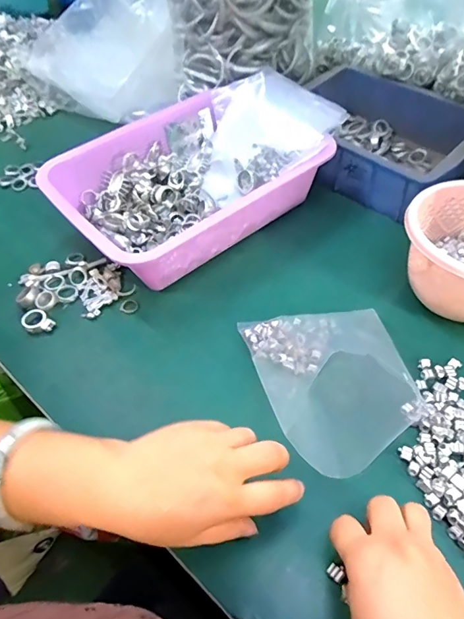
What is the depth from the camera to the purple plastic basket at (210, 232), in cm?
52.0
